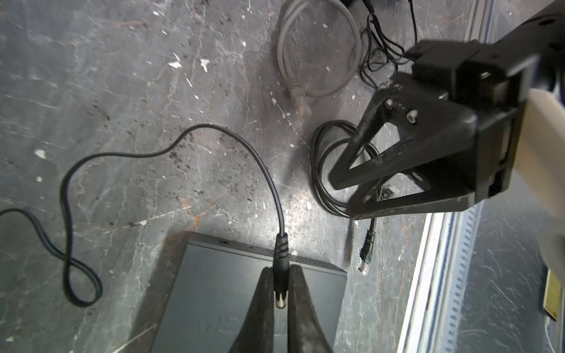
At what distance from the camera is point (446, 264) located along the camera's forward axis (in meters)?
0.31

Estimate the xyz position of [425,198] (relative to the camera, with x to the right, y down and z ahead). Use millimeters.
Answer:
(99, 20, 137)

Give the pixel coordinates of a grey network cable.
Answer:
[298,93]

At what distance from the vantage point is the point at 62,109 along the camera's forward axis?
142mm

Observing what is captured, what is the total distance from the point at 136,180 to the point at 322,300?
193mm

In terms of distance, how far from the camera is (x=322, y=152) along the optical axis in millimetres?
231

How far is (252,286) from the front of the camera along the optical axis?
16.5 centimetres

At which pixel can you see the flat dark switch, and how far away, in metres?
(220, 299), 0.154 metres

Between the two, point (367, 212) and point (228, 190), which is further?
point (228, 190)

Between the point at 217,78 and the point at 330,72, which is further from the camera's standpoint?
the point at 330,72

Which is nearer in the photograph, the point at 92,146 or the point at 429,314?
the point at 92,146

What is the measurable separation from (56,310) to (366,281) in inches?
11.23

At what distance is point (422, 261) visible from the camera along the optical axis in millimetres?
291

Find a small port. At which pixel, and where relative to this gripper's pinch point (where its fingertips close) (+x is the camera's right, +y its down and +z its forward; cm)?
[226, 242], offset (-4.8, 1.0, 7.8)

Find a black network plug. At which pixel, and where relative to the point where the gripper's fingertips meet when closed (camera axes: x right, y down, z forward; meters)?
(365, 254), offset (0.094, 0.040, 0.127)

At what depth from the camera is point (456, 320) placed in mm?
310

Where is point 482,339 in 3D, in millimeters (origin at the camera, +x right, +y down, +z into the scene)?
(339, 273, 336)

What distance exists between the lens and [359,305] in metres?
0.24

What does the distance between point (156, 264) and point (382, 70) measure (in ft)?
1.11

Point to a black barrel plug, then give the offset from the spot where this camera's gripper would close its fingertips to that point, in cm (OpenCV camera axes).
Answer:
(280, 256), offset (0.0, -1.4, -0.7)

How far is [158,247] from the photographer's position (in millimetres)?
161

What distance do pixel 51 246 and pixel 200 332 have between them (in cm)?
11.8
